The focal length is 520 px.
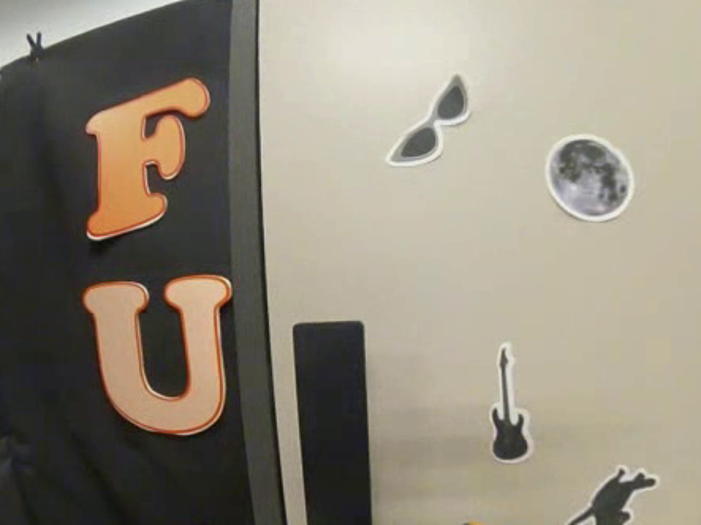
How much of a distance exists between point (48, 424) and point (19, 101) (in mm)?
774

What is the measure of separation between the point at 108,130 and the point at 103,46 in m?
0.24

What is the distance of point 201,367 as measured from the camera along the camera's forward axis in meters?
0.76

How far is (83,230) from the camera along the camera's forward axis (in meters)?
0.83

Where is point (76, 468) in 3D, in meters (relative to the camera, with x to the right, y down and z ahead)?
(-0.506, 0.423, 0.787)

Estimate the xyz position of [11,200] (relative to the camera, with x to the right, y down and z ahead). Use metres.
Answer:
(-0.669, -0.165, 0.874)

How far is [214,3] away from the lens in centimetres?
84.0

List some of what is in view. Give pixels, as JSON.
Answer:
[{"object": "shut shoe cabinet door", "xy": [572, 364]}]

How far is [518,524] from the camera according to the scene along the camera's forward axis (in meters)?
0.21

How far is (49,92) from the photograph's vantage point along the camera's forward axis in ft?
2.93

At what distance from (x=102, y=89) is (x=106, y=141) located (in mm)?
138

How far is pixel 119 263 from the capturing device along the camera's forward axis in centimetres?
81.3

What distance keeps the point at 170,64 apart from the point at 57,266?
466 millimetres

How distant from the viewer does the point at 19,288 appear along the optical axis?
84.9 centimetres

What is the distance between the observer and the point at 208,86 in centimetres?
81.2
